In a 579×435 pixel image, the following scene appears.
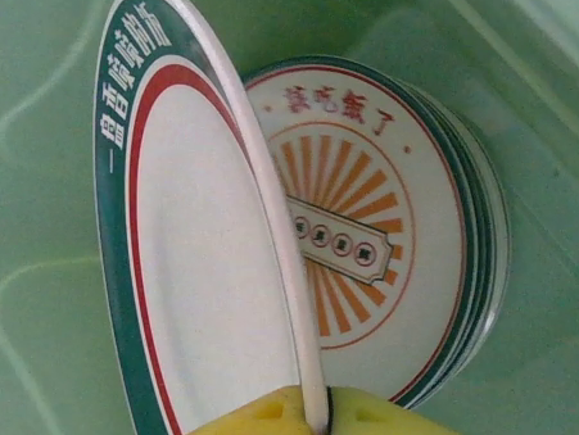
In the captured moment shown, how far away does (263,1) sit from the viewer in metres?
0.237

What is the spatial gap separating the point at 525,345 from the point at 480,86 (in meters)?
0.129

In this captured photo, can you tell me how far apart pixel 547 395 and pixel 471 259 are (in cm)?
8.9

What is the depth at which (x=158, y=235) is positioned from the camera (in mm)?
189

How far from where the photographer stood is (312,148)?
253mm

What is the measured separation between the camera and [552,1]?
23.1 centimetres

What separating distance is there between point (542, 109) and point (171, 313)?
0.190 metres

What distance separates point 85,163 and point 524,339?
0.230 meters

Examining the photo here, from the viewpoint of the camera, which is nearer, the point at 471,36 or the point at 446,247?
the point at 446,247

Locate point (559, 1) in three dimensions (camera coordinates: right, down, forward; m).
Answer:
(0.126, -0.101, 0.230)

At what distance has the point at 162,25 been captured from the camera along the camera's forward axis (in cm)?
12.6

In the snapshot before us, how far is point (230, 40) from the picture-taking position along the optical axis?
248mm

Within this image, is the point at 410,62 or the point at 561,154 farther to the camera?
the point at 410,62

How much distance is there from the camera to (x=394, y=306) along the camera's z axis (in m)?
0.227

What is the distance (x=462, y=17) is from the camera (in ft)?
0.840

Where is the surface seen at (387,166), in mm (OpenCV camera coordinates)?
(44, -23, 226)

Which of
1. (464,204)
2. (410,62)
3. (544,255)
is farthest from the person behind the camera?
(410,62)

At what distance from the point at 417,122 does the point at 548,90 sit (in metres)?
0.074

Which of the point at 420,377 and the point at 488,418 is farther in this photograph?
the point at 488,418

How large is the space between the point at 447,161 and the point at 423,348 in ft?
0.262

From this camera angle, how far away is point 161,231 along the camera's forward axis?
0.186 metres

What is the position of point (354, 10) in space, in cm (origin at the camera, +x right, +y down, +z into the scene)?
(3.5, -10.9, 26.5)

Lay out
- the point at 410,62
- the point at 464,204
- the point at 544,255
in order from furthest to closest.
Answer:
the point at 410,62 → the point at 544,255 → the point at 464,204
